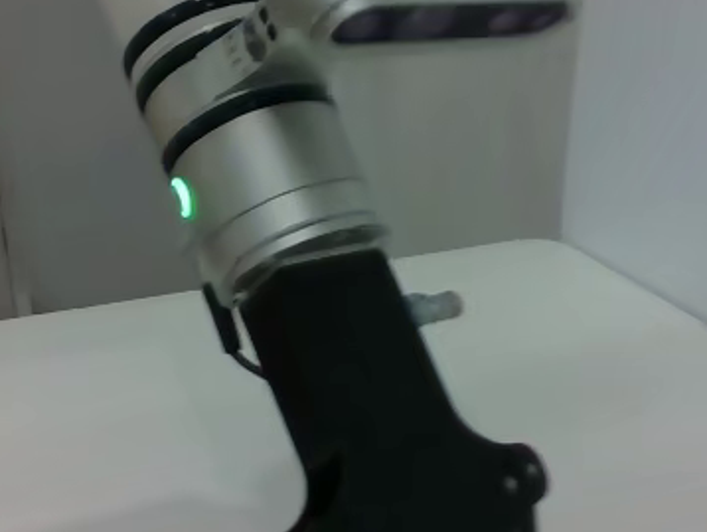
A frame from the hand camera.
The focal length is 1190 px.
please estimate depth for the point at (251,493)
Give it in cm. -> 55.7 cm
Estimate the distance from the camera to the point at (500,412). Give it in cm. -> 63.3 cm
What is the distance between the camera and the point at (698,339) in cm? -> 71.8 cm
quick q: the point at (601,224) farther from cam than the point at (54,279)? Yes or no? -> no
